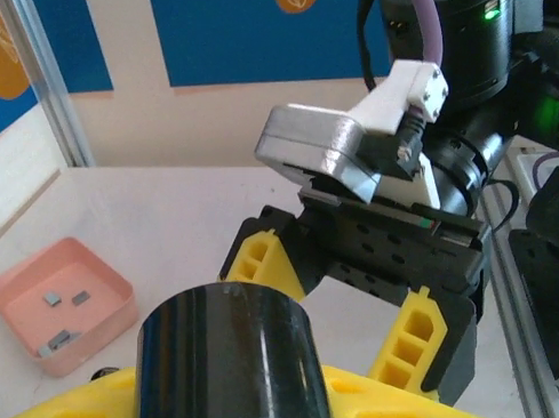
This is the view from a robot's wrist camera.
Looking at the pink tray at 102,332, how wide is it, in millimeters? 138 millimeters
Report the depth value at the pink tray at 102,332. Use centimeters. 49.5 centimeters
